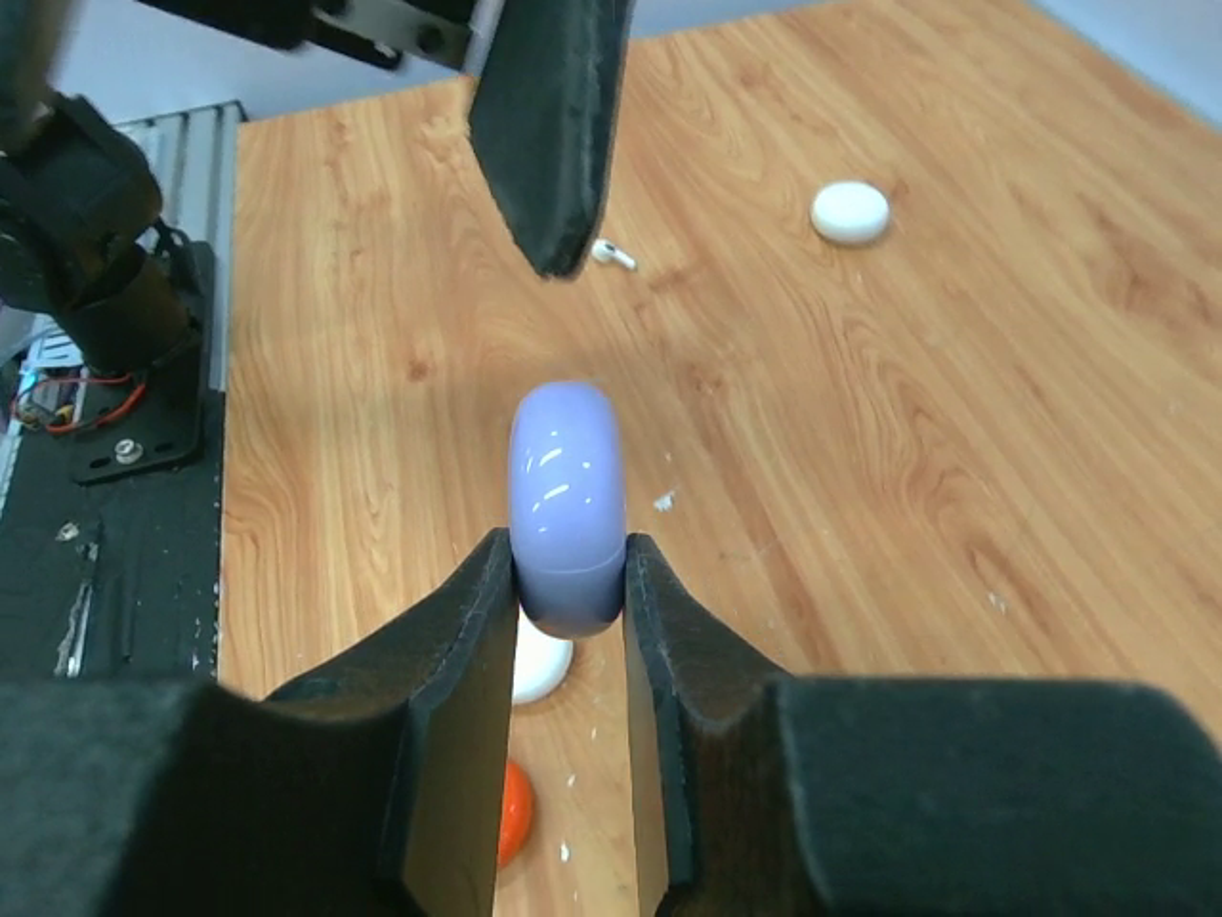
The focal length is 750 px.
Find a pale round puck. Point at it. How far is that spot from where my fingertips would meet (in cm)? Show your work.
Where the fingertips would meet: at (573, 551), depth ≈ 14.9 cm
Pale round puck: at (850, 211), depth ≈ 47.8 cm
Forward = object depth - fingertip depth = 47.8 - 14.9 = 32.9 cm
Right of the fingertips ≈ 16.5 cm
Down from the fingertips ≈ -17.6 cm
Distance = √(forward² + right² + down²) = √(32.9² + 16.5² + (-17.6)²) = 40.8 cm
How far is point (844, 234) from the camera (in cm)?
47.7
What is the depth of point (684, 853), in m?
0.063
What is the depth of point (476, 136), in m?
0.148
